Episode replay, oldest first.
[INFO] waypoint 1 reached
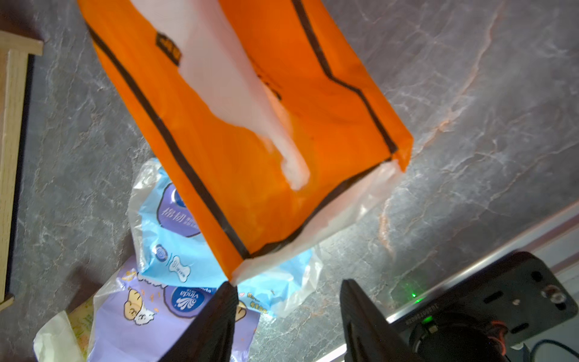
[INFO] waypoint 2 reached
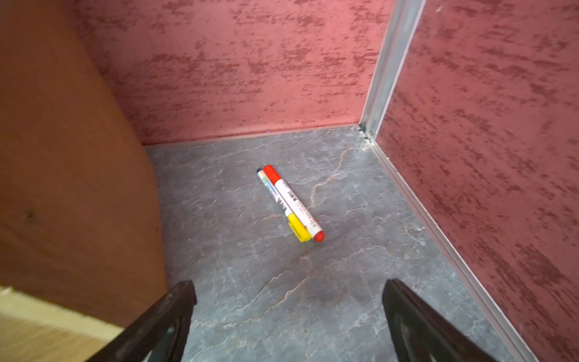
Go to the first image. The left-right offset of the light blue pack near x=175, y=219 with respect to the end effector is 3.5 inches to the left.
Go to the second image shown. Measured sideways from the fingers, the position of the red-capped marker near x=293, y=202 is 0.3 inches to the right.
